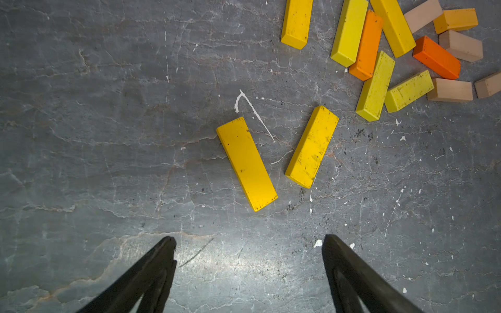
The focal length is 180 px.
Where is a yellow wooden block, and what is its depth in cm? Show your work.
Pixel: (402, 95)
Edge pixels: (402, 82), (413, 101)
Size in pixels = √((413 - 402)² + (101 - 82)²) = 22 px
Actual size ≈ 3.0 cm
Distance from the camera = focal length × actual size / size in pixels = 180 × 3.0 / 22 = 24.5 cm
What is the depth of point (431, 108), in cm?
28.5
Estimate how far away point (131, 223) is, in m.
0.162
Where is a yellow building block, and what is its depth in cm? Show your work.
Pixel: (350, 26)
Edge pixels: (336, 29), (361, 34)
Size in pixels = √((361 - 336)² + (34 - 29)²) = 25 px
Actual size ≈ 3.4 cm
Distance from the camera = focal length × actual size / size in pixels = 180 × 3.4 / 25 = 24.5 cm
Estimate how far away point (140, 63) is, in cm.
17.2
